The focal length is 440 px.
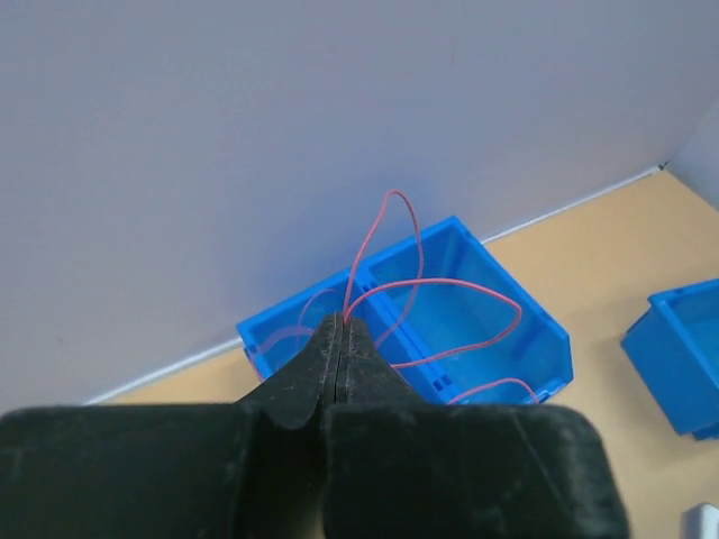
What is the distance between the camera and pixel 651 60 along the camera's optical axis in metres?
0.53

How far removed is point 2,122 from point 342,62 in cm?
22.9

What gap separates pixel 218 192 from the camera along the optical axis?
0.39 m

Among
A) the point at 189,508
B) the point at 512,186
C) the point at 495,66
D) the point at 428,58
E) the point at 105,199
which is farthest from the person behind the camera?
the point at 512,186

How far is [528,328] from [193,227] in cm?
37.9

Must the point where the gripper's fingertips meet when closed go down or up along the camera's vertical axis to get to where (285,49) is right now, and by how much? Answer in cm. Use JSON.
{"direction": "up", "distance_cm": 17.8}

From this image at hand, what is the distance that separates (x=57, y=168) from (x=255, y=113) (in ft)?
0.47

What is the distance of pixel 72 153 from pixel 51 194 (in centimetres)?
4.0

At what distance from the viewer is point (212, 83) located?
30.7 cm

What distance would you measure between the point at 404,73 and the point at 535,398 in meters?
0.37

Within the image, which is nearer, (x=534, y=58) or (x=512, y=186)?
(x=534, y=58)

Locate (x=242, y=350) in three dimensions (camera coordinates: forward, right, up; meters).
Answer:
(0.574, -0.158, -0.098)

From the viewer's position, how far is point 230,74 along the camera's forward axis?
0.31 metres

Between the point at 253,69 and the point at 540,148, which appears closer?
the point at 253,69

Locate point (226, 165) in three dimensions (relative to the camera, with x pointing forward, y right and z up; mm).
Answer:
(366, -114, 92)

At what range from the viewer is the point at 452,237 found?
0.56 metres

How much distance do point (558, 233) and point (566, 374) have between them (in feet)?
0.92

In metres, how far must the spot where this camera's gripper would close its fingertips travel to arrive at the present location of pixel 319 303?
0.37

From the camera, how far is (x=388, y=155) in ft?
1.46

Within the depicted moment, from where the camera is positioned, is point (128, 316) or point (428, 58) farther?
point (128, 316)

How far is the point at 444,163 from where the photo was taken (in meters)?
0.50

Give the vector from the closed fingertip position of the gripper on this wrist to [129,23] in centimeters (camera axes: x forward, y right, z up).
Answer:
(10.7, -13.1, 16.5)

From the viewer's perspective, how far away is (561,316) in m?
0.61

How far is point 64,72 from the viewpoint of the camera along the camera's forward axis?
0.26m

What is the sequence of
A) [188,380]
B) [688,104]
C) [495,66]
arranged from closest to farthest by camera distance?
[495,66] → [188,380] → [688,104]

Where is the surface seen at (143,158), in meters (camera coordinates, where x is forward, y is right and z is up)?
(0.327, -0.164, 0.088)

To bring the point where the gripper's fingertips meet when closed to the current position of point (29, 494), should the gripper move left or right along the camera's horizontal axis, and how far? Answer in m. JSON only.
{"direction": "left", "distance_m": 0.017}
